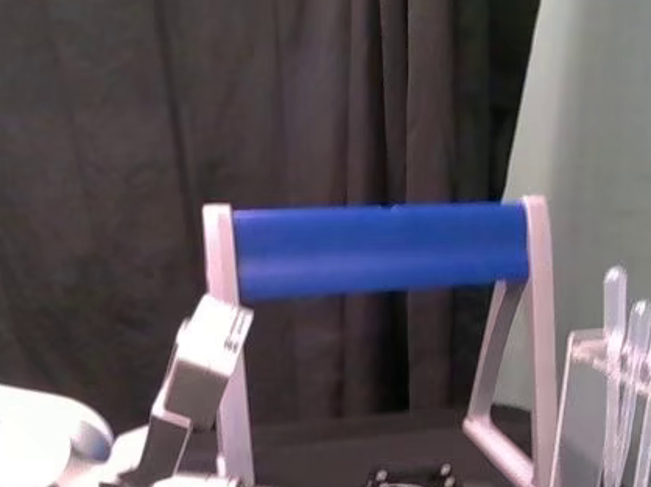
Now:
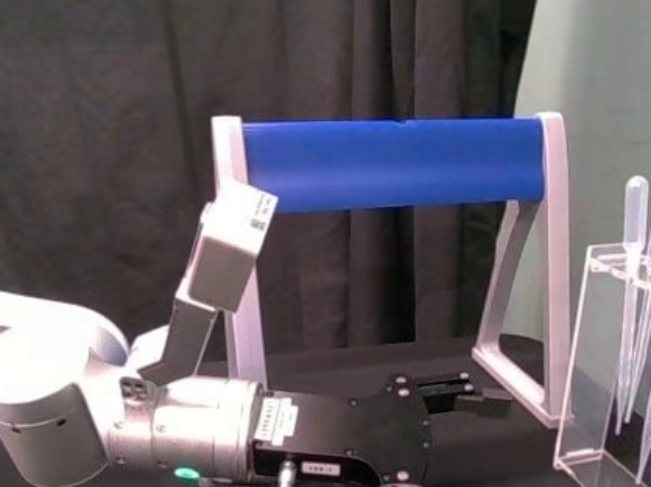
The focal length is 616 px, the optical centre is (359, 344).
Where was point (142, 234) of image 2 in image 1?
[141, 296]
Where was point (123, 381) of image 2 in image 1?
[102, 485]
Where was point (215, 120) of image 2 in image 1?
[206, 208]
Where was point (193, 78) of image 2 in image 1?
[195, 148]
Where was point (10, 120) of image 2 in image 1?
[16, 187]
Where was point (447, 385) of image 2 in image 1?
[428, 479]
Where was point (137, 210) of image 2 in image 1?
[137, 274]
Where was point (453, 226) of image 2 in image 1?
[446, 295]
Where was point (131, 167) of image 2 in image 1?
[132, 232]
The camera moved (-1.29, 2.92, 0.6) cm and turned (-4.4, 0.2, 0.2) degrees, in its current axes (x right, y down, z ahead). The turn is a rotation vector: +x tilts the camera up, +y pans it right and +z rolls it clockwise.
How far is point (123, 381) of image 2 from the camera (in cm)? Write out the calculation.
Same point in image 1: (102, 485)
Lens distortion: small
Without the rotation = (102, 485) rotated by (4.4, -0.2, -0.2) degrees = (104, 437)
Parallax in y = 437 - 381 = 56 px
Pixels from centre = 437 - 344 = 93 px
Depth = (focal length × move down - pixels from centre × move ahead) / parallax = (616 × 2.92 - 93 × 0.6) / 56 = (1798.72 - 55.8) / 56 = 1742.92 / 56 = 31.1 cm
